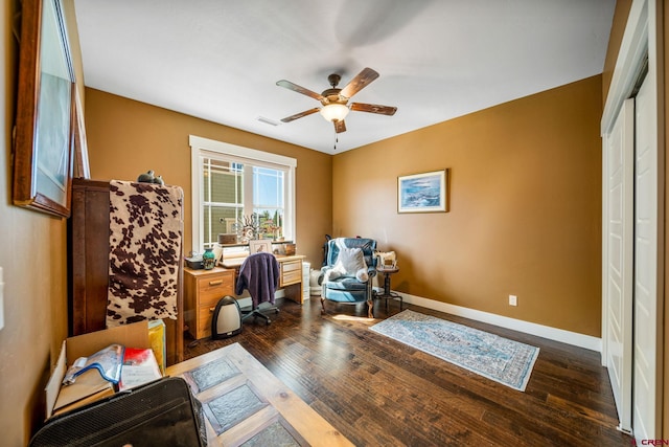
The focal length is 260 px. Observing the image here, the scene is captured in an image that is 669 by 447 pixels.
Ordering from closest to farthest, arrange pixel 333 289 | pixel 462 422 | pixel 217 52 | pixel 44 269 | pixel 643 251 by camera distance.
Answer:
pixel 44 269 → pixel 643 251 → pixel 462 422 → pixel 217 52 → pixel 333 289

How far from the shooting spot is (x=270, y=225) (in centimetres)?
416

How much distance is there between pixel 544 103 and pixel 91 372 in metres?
4.13

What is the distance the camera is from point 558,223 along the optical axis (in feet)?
8.73

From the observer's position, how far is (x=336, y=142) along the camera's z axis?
4.36m

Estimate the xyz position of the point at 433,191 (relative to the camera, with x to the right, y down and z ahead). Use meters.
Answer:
(1.39, -0.46, 3.60)

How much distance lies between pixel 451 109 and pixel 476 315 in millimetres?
2580

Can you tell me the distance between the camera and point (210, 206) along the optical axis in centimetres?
355

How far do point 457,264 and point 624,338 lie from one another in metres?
1.91

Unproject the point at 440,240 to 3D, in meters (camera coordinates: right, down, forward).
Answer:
(1.48, 0.23, 3.57)

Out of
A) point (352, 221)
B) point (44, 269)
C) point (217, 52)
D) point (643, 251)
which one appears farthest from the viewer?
point (352, 221)

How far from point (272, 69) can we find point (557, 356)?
146 inches

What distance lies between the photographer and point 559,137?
2.63 metres

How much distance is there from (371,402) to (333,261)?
2464 mm

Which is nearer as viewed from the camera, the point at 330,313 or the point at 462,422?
the point at 462,422

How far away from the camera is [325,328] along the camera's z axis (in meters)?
3.01

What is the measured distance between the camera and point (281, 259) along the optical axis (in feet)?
12.0

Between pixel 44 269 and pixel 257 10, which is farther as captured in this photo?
pixel 257 10

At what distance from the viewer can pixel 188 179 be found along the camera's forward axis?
3260 mm

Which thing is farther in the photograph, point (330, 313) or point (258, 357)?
point (330, 313)

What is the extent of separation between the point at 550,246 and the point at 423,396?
2.11 metres

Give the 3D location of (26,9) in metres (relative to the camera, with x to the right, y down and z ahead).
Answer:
(-0.79, -0.55, 0.66)

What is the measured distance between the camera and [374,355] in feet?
7.91
